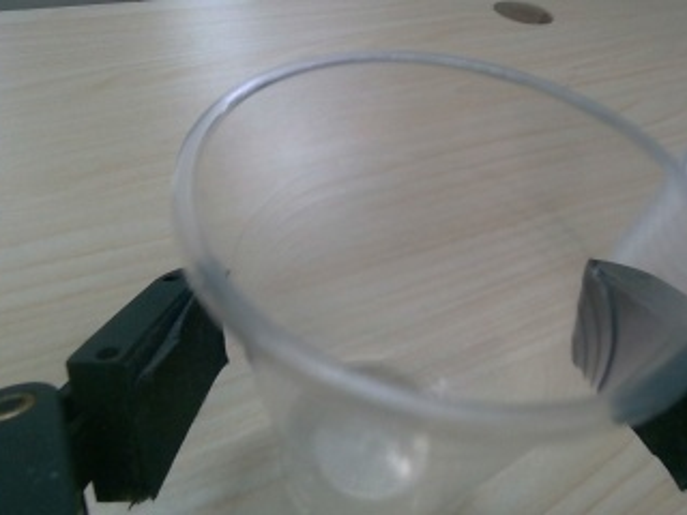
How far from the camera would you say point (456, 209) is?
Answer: approx. 20.1 cm
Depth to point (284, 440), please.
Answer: approx. 11.5 cm
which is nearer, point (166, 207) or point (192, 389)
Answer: point (192, 389)
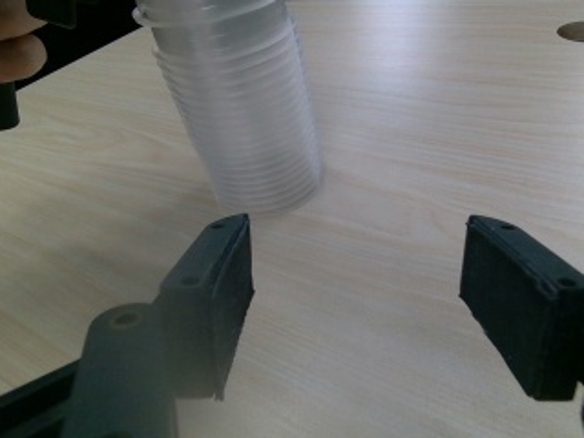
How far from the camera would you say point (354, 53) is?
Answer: approx. 37.4 cm
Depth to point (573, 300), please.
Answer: approx. 6.6 cm
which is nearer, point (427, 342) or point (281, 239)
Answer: point (427, 342)
